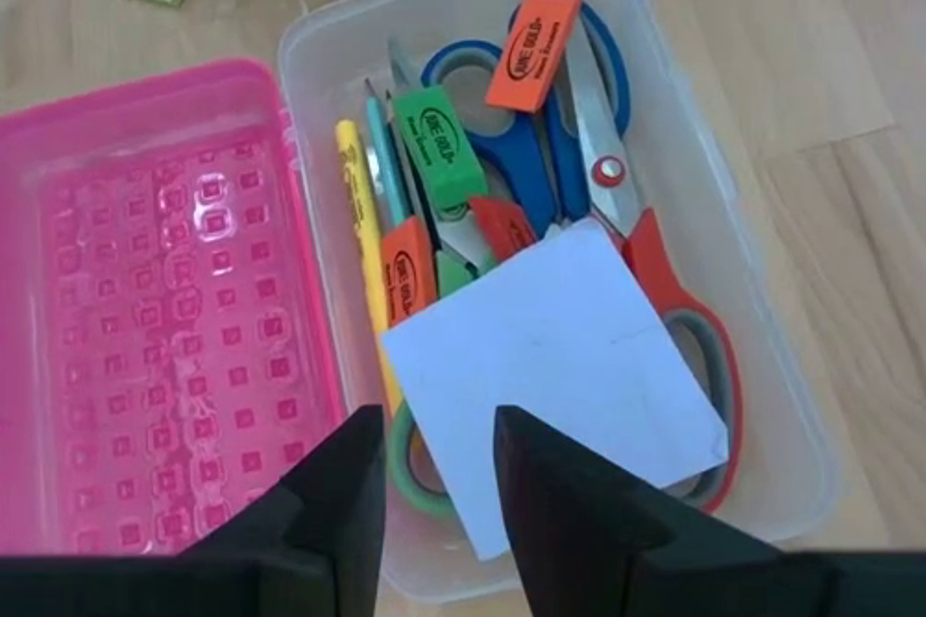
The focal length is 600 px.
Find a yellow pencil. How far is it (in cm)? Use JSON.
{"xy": [359, 194], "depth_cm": 23.6}
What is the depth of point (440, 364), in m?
0.185
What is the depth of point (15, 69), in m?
0.316
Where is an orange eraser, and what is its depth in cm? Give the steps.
Position in the image: (542, 30)
Opposite edges: (507, 41), (559, 61)
Size in pixels = √((559 − 507)² + (61 − 41)²) = 56 px
Physical size ≈ 2.1 cm
Depth = focal length × physical size / size in pixels = 600 × 2.1 / 56 = 22.5 cm
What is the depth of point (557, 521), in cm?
7.7
